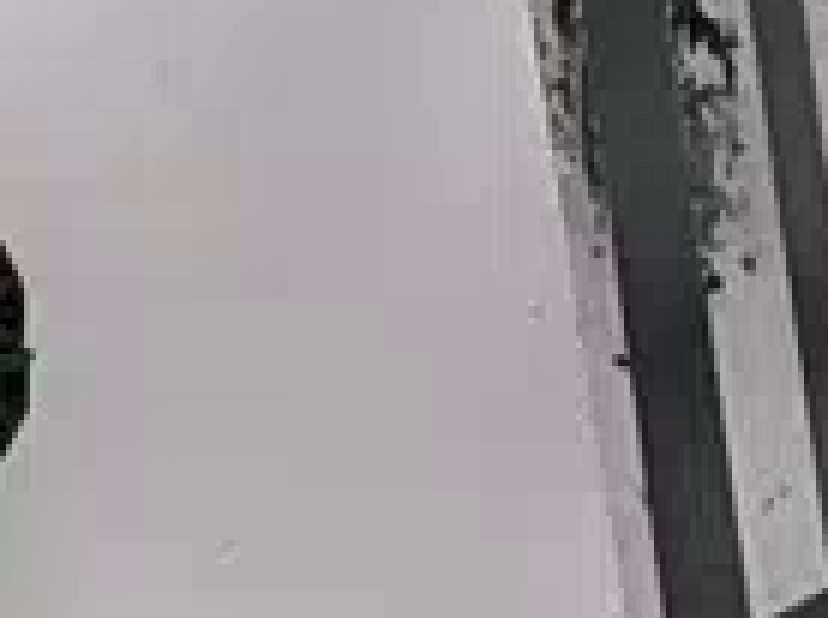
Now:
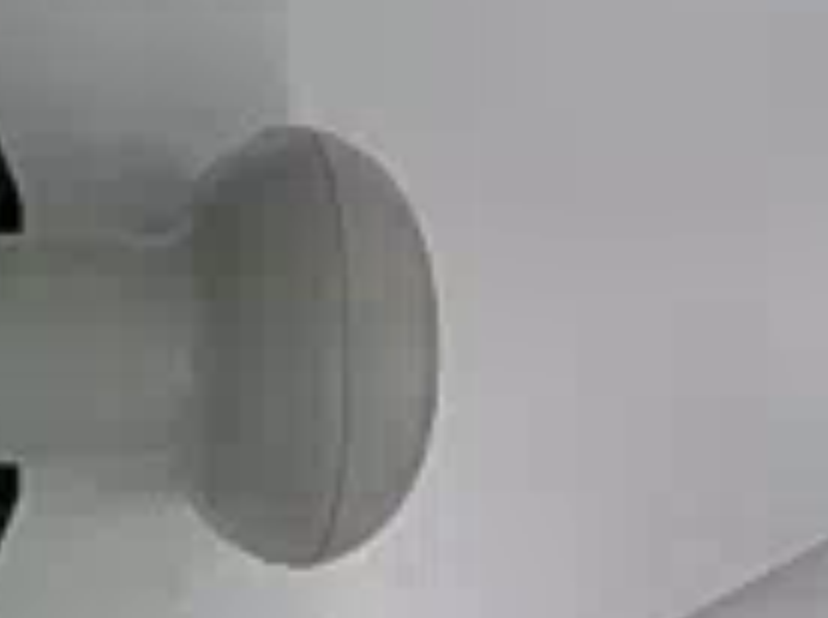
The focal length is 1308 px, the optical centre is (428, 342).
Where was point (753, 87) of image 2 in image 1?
out of view
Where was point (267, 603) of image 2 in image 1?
out of view
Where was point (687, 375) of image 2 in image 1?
out of view
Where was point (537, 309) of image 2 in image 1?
out of view
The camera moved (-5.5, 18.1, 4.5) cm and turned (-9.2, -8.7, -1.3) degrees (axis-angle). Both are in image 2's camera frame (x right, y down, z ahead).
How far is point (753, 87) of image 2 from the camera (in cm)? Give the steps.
In image 1: out of view, so can't triangulate
Depth ≈ 38.9 cm
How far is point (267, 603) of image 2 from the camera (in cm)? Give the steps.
In image 1: out of view, so can't triangulate
Depth ≈ 26.6 cm
